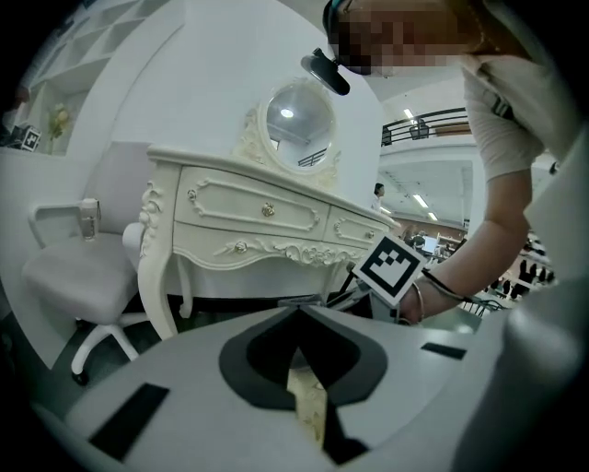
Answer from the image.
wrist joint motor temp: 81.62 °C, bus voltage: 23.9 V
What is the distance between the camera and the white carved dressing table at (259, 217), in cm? 31.0
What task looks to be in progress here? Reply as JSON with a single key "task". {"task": "a person appears to be handling a gripper with a marker tag on it near some furniture, possibly to record a demonstration"}
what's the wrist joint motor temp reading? 81.62 °C
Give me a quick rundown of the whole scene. A fisheye view shows an ornate cream-white table with drawers and a round mirror, with a pale office chair on casters to its left. A person in a light short-sleeved top leans in from the right, near a black-and-white square marker. Behind them is a large bright indoor space with ceiling lights and an upper-level railing.
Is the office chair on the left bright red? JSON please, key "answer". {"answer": "no"}
